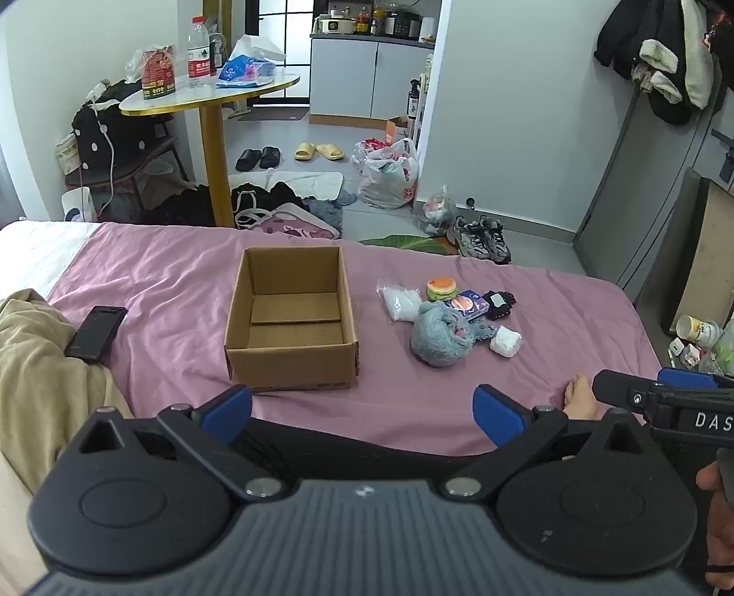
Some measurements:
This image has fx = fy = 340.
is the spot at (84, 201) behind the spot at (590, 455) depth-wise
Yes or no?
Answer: yes
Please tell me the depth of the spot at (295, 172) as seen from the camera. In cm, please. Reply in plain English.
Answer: 171.5 cm.
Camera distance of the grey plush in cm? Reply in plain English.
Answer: 42.7 cm from the camera.
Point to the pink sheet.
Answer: (161, 284)
